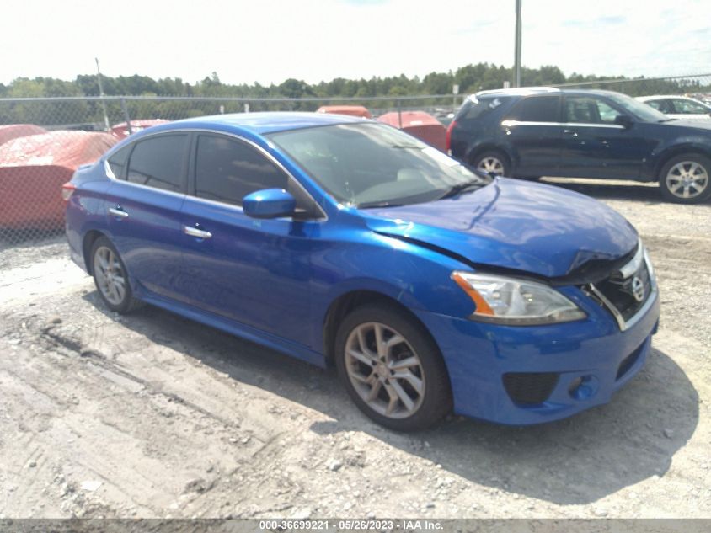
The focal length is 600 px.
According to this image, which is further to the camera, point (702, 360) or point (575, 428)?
point (702, 360)

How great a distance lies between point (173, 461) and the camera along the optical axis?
10.6ft

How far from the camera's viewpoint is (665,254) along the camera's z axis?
240 inches

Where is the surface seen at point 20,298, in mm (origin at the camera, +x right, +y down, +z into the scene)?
(-3341, 319, 6021)

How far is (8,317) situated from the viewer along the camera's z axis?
18.0 feet

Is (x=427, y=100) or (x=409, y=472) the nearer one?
(x=409, y=472)

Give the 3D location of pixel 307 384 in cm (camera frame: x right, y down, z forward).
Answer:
(-32, 78, 400)

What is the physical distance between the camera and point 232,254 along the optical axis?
391 centimetres

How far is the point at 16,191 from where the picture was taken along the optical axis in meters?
7.99

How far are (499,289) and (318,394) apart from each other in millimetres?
1522

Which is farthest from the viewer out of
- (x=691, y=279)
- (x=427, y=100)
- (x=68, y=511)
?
(x=427, y=100)

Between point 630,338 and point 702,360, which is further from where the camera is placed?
point 702,360

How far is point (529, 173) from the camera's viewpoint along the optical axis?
33.3 ft

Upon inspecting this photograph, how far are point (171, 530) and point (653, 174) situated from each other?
8.51 m

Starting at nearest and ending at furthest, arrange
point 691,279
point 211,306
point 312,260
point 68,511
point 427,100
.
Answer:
1. point 68,511
2. point 312,260
3. point 211,306
4. point 691,279
5. point 427,100

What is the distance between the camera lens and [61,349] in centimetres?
481

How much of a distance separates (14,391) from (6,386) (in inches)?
5.3

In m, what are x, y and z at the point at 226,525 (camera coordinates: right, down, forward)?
(-0.59, 1.17, 2.74)

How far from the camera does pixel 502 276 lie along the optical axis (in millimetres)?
2899

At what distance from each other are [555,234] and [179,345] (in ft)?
9.79

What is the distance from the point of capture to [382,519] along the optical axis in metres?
2.68

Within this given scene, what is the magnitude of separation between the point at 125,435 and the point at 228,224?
1.43m

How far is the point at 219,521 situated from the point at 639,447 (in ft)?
6.92
